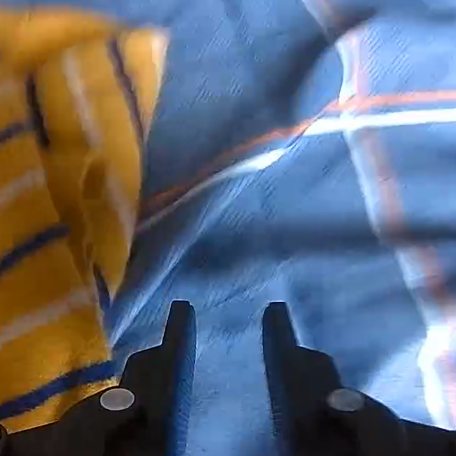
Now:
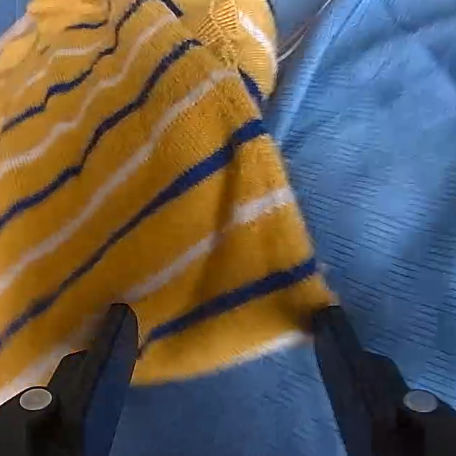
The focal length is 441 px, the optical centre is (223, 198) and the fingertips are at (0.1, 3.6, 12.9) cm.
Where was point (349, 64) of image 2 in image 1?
[202, 275]
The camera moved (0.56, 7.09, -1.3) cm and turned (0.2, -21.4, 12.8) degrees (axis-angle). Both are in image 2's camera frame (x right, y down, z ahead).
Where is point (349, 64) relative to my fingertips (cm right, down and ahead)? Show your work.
Same point in image 1: (202, 275)
Lens distortion: significant, but it mostly cancels in the depth
Corrected for the turn = (202, 275) rotated by (-0.2, 21.4, -12.8) degrees = (390, 265)
Disparity in y = 265 - 64 = 201 px
Pixels from centre = 265 - 198 = 67 px
Depth = (focal length * move down - pixels from centre * move ahead) / disparity = (441 * 7.09 - 67 * (-1.3)) / 201 = (3126.69 - (-87.1)) / 201 = 3213.79 / 201 = 16.0 cm
Right of the camera ~ 4.9 cm
Down from the camera ~ -5.2 cm
Offset = (right, down, depth) - fingertips = (4.9, -5.2, 16.0) - (0.1, 3.6, 12.9) = (4.8, -8.8, 3.1) cm
Is that point where the fingertips would close? no
